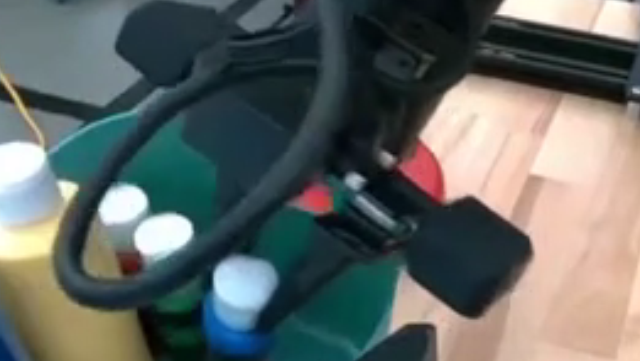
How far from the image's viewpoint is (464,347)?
1.480ft

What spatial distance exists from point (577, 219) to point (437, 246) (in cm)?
26.5

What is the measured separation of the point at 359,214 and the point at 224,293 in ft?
0.24

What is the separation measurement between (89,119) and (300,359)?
1.85 m

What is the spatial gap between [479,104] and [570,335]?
24.8 centimetres

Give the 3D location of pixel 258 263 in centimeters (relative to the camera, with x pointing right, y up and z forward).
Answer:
(-2.5, -3.7, 36.0)

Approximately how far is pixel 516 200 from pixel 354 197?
0.26 metres

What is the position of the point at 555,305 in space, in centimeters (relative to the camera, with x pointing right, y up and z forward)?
(14.3, -7.6, 46.6)

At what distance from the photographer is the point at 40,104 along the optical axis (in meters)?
2.27

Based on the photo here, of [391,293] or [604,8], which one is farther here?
[604,8]

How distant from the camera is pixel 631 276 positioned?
0.48 meters

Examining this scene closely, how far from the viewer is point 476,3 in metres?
0.29

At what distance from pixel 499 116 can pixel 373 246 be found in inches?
13.61

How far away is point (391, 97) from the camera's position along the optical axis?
0.30 m

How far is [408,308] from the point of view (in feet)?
1.58

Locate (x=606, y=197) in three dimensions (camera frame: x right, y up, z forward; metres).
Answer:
(0.202, -0.012, 0.539)

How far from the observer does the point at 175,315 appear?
1.446 ft

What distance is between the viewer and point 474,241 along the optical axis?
0.29m

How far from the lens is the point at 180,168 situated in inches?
18.15
